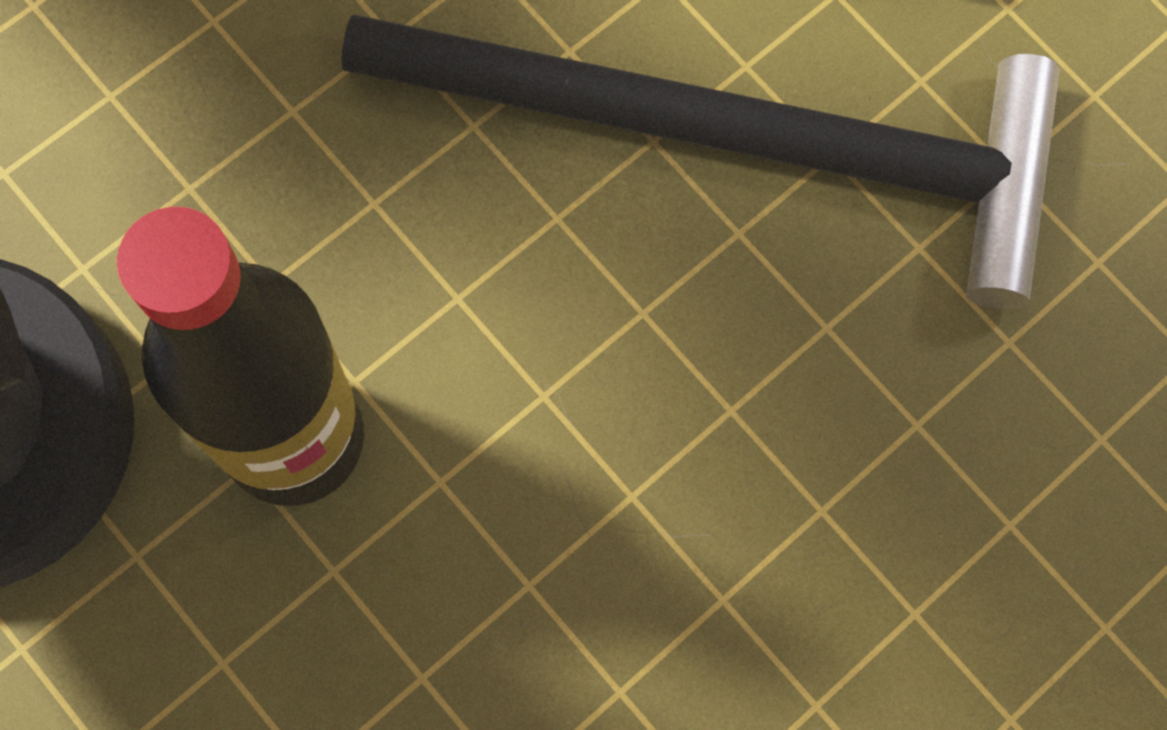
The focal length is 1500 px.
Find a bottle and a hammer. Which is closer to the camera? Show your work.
Bottle: at (240, 359), depth ≈ 45.4 cm
Hammer: at (766, 130), depth ≈ 64.6 cm
Compare the depths: 45.4 < 64.6
Answer: bottle
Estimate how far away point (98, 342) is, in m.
0.599
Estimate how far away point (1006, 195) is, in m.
0.642
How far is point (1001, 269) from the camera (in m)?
0.633
